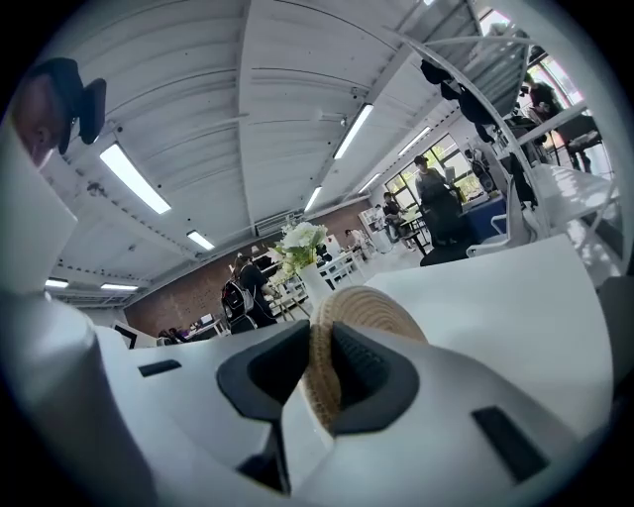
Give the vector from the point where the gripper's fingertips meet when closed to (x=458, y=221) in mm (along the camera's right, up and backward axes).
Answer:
(1436, 351, -1120)

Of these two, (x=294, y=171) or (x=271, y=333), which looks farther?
(x=294, y=171)

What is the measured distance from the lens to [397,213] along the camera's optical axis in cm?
357.6

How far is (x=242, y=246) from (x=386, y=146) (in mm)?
5490

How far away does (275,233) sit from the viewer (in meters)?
5.071

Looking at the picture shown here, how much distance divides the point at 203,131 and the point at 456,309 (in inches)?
97.41

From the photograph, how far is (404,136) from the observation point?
303.3 centimetres

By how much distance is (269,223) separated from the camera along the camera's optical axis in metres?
4.667

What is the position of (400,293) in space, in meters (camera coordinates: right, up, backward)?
(0.285, -0.158, -0.490)

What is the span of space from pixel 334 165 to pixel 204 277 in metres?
5.086

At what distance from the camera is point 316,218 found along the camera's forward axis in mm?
5267

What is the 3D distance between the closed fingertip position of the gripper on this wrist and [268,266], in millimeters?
4693

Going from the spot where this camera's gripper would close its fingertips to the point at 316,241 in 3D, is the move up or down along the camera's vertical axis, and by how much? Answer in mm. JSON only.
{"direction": "up", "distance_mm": 80}

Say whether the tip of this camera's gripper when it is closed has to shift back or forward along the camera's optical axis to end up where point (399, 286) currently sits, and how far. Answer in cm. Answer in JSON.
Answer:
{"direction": "forward", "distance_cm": 43.5}

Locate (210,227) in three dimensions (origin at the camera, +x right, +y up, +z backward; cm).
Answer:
(-279.4, 56.8, -324.5)

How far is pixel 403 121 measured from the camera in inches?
105.27

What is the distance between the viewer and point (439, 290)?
36.4 centimetres

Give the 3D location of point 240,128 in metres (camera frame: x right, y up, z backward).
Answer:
(-0.941, 1.410, -1.321)

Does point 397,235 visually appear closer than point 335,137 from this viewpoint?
No

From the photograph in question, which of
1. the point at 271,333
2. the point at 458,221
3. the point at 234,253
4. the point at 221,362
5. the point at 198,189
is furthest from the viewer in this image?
the point at 234,253

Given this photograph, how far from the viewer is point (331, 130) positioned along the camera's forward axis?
2.347m

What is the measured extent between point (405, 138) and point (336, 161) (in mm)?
2061

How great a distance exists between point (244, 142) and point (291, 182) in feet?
6.608

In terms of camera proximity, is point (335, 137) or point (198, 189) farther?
point (335, 137)

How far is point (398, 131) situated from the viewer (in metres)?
3.058

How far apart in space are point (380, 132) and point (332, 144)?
1.316 meters

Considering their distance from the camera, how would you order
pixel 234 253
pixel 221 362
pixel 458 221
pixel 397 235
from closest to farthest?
1. pixel 221 362
2. pixel 458 221
3. pixel 397 235
4. pixel 234 253
